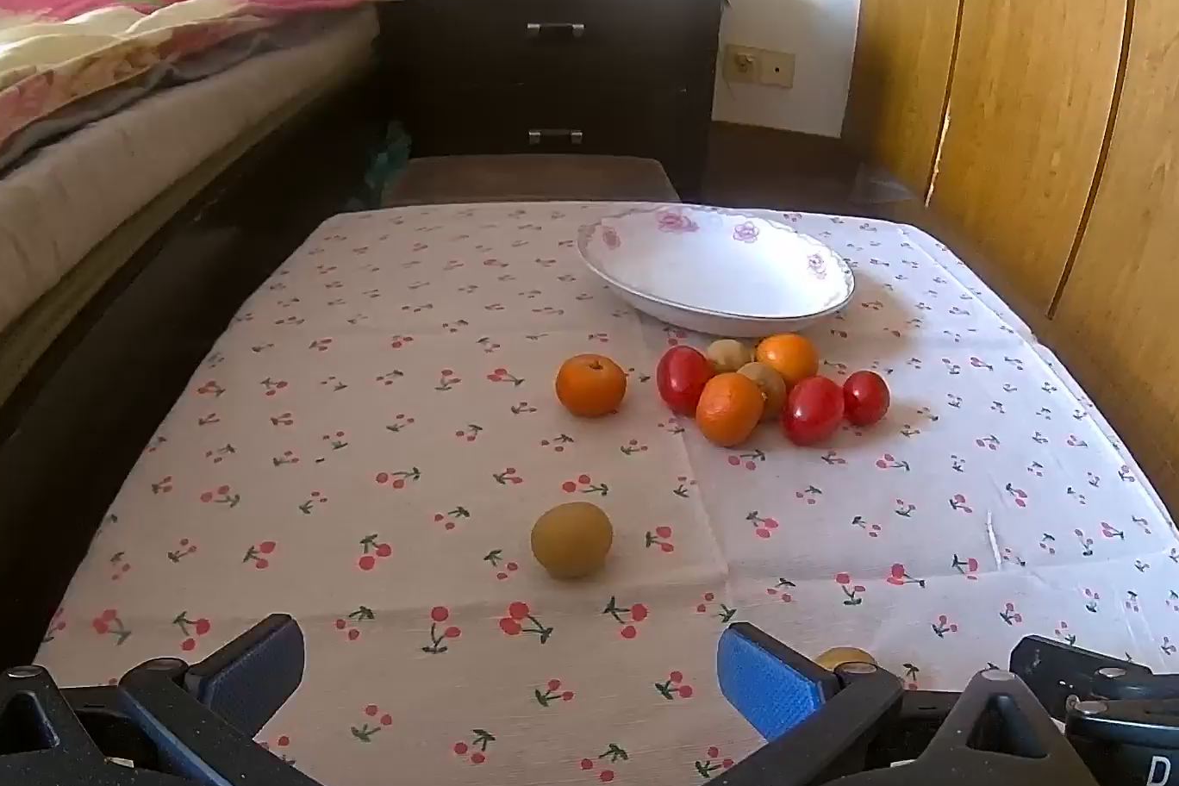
the tan round fruit seen at 571,539 width, estimated:
3 cm
the orange seen at 730,411 grasp width:
3 cm
farther target (the orange seen at 730,411, the tan round fruit seen at 571,539):
the orange
direct distance the white flowered bowl seen at 711,271–the cherry-print cloth seen at 366,450:
28 cm
